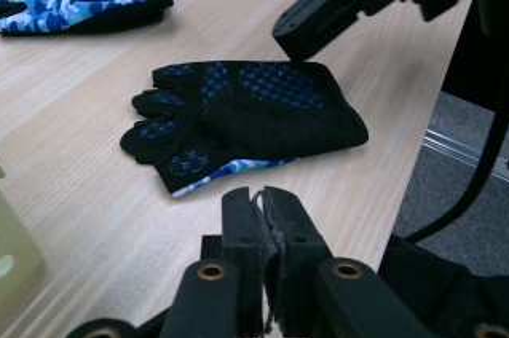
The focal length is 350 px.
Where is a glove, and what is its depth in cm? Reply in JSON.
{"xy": [243, 115], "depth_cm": 18.2}
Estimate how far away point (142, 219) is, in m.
0.159
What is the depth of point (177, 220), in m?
0.160
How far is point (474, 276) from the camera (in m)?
0.281
